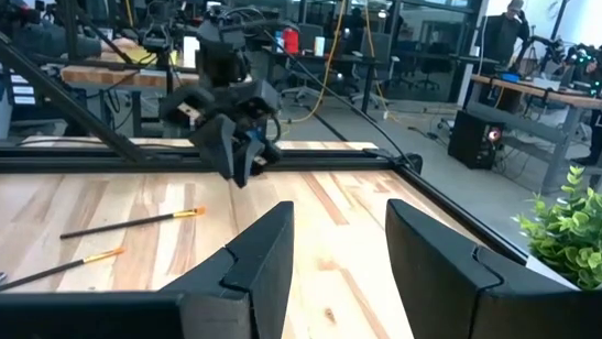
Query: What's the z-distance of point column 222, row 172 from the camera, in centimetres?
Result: Roughly 44.3 centimetres.
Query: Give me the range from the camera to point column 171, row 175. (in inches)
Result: 24.8 inches, roughly.
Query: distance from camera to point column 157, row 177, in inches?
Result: Its depth is about 24.4 inches.
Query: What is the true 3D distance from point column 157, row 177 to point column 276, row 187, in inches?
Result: roughly 8.0 inches
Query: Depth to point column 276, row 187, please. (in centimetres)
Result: 63.1 centimetres or so.
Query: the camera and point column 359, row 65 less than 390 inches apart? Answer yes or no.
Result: yes
